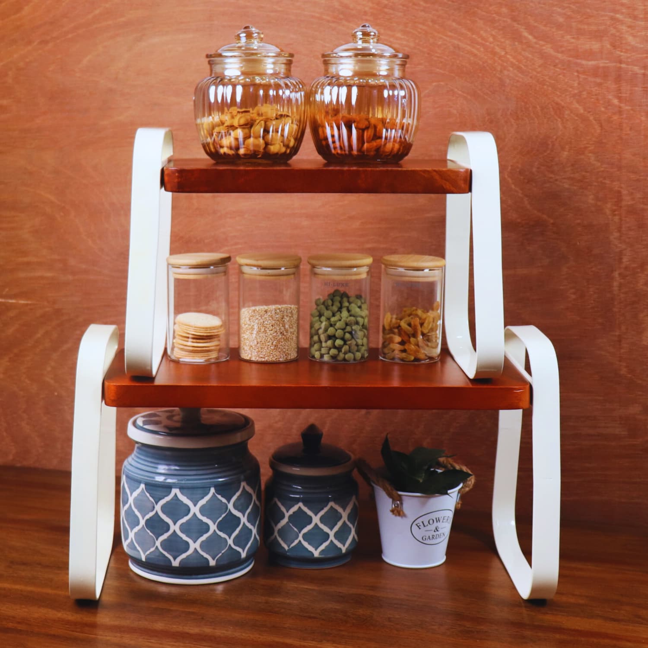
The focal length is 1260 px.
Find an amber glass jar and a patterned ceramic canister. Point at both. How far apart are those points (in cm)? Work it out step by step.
Amber glass jar: pixel (251, 103), depth ≈ 128.3 cm
Patterned ceramic canister: pixel (190, 496), depth ≈ 130.0 cm
Gap across the image ≈ 40.6 cm
Depth gap = 130.0 − 128.3 = 1.7 cm
Total distance = √(gap across the image² + depth gap²) = √(40.6² + 1.7²) = 40.6 cm
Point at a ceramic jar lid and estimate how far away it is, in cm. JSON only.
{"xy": [190, 428], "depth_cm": 133.6}
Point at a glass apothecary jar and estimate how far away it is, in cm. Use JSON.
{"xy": [363, 103], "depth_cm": 128.3}
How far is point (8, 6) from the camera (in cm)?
157.9
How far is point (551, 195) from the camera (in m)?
1.49
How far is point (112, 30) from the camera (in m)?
1.55
